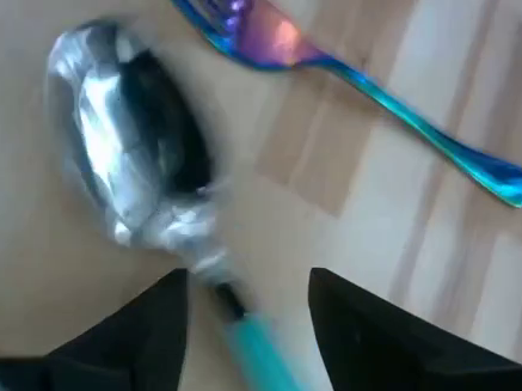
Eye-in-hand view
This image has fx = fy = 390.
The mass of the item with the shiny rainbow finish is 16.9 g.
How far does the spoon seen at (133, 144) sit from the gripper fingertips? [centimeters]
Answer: 5.1 centimeters
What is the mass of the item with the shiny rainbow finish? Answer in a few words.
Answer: 16.9 g
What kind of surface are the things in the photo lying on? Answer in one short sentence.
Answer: They are lying on a light surface with a wood-grain look.
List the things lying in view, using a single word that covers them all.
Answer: Cutlery
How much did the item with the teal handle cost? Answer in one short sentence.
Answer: I can't tell its price from the photo.
